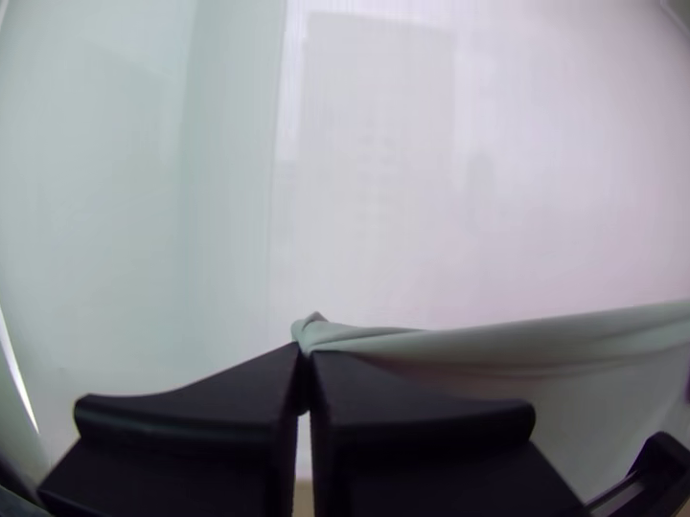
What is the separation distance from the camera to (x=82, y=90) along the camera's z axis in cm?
32.4

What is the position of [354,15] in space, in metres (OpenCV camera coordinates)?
(0.022, -0.310, 0.340)

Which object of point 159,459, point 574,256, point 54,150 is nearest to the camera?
point 159,459

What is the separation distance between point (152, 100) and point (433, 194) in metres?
0.390

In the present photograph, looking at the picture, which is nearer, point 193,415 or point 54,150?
point 193,415

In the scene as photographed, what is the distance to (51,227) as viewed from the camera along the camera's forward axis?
0.373m

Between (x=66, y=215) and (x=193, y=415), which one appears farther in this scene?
(x=66, y=215)

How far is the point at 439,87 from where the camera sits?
374 millimetres

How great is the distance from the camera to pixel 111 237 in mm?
391

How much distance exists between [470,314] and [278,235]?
29.3 cm

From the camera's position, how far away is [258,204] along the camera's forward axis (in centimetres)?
40.1

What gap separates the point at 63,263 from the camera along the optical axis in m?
0.392

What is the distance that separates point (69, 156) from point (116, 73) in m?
0.145

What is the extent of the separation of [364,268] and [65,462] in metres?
0.410

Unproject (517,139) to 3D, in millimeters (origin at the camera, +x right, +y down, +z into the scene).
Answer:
(246, -166, 400)

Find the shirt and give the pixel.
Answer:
(480, 345)

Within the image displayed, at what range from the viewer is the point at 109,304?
16.47 inches

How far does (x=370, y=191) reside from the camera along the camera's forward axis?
1.337ft
